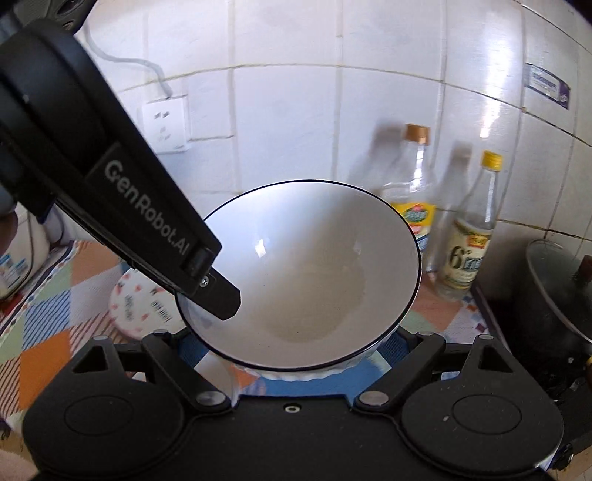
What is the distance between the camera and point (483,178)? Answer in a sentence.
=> Point (483,178) sits about 317 mm away.
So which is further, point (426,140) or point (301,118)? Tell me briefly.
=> Looks like point (301,118).
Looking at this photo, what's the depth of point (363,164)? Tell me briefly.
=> Approximately 382 mm.
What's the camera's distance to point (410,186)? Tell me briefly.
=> Depth: 336 mm.
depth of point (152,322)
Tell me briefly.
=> About 323 mm.
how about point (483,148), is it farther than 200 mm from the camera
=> Yep.
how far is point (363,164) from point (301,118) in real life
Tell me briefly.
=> Best guess: 111 mm.
